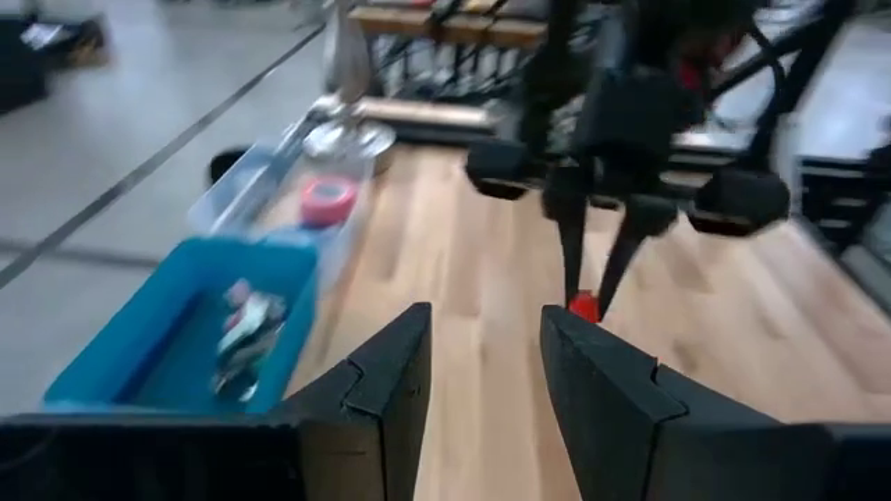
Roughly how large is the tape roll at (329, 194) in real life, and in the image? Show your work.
True span: about 5.7 cm
Opposite edges: (301, 201), (354, 201)
Span in the image = 354 - 301 = 53 px
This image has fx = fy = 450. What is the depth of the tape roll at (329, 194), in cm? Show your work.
Depth = focal length * true span / span in the image = 450 * 5.7 / 53 = 48.4 cm
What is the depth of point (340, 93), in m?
0.619
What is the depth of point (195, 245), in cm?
40.7
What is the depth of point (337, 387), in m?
0.066
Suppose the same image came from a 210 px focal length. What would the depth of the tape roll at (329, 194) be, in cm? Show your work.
Depth = focal length * true span / span in the image = 210 * 5.7 / 53 = 22.6 cm
